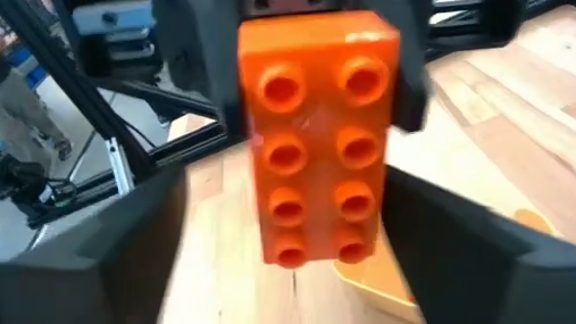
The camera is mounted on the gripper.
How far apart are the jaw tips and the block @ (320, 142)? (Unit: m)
0.031 m
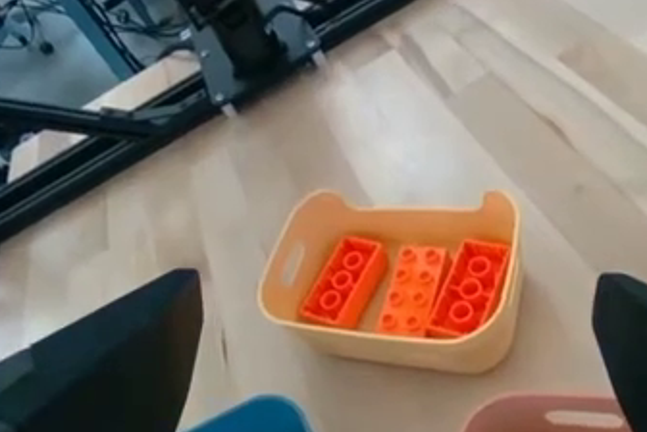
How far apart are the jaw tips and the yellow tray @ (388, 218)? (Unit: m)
0.308 m
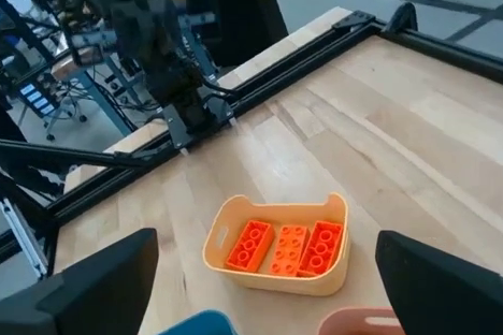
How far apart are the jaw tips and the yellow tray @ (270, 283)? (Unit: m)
0.256 m
